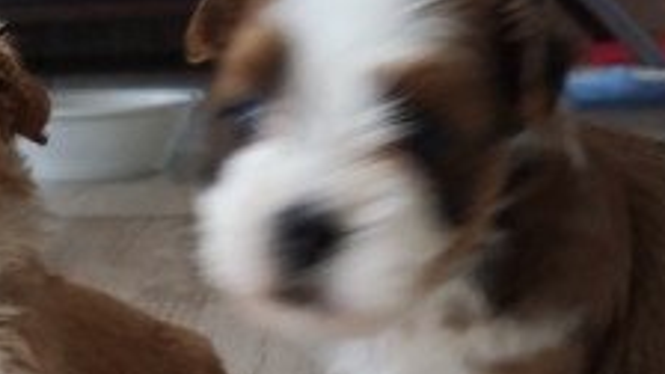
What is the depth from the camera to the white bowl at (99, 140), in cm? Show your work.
Edges: (22, 143), (181, 143)
True size parallel to the image plane ≈ 13.2 cm
Apparent size = 181 - 22 = 159 px
Focal length ≈ 1020 px
Depth = focal length · true size / apparent size = 1020 · 13.2 / 159 = 84.7 cm
